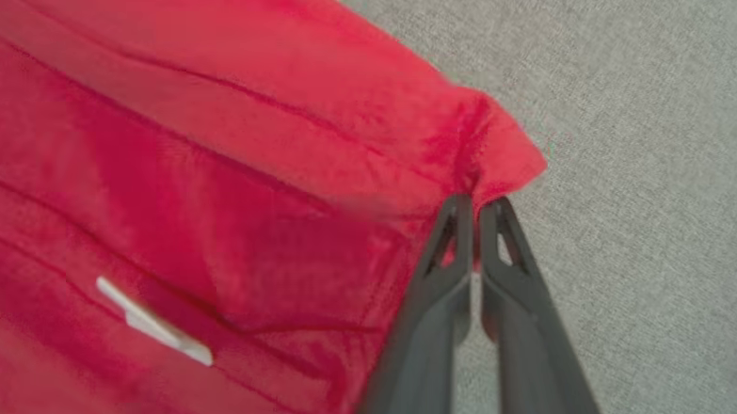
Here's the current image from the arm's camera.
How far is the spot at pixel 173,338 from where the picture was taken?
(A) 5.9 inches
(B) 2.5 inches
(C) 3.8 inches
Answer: (A)
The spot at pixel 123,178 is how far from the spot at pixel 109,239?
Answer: 0.7 inches
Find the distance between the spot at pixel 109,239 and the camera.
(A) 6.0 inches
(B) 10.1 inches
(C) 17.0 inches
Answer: (A)
